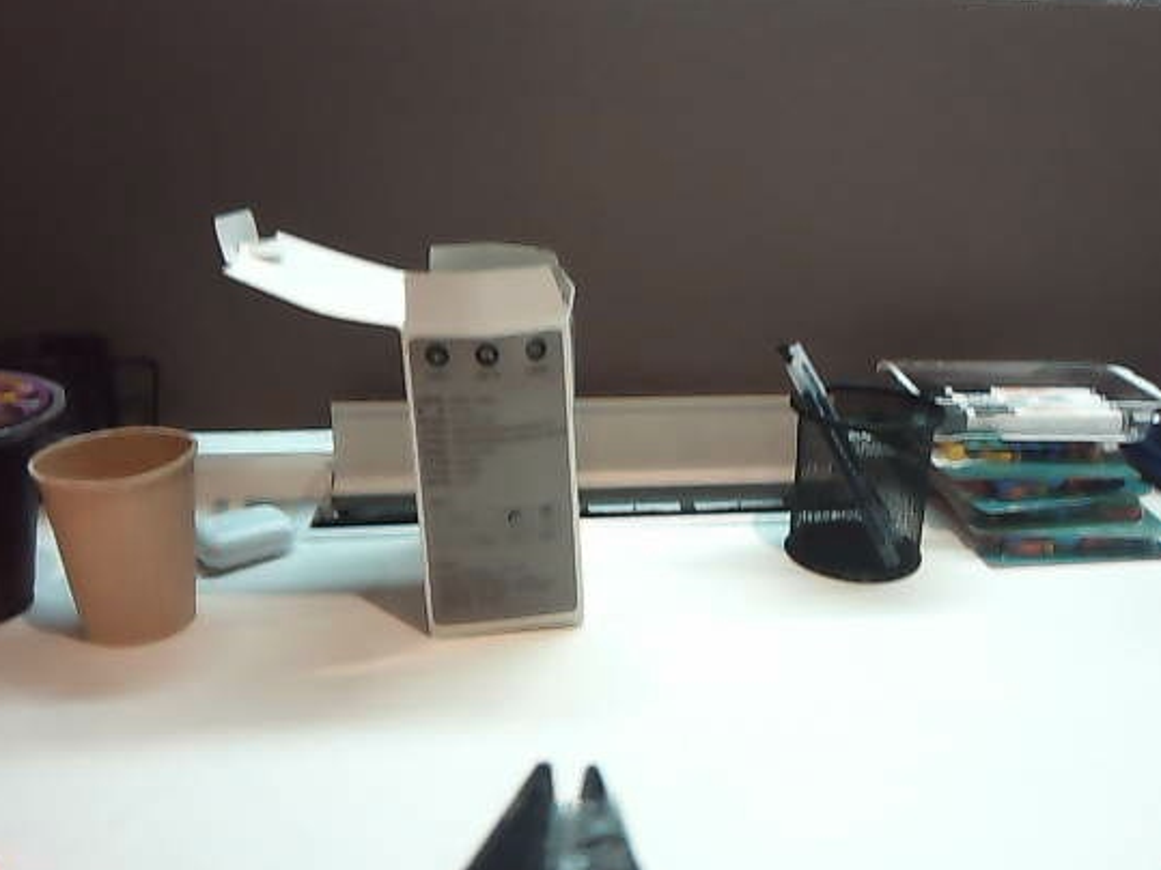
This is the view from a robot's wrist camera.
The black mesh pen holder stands 9.4 cm high.
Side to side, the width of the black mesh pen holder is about 7.7 cm.
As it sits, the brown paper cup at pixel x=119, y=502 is 9.2 cm tall.
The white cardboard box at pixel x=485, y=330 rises 19.1 cm from the table.
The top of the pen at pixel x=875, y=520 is 12.0 cm above the table.
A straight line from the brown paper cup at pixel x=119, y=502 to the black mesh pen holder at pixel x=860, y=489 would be 38.5 cm long.
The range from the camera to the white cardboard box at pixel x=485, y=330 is 45.7 cm.
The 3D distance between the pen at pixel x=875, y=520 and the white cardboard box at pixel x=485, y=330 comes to 25.9 cm.
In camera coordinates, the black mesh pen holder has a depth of 56.7 cm.
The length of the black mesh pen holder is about 12.4 cm.
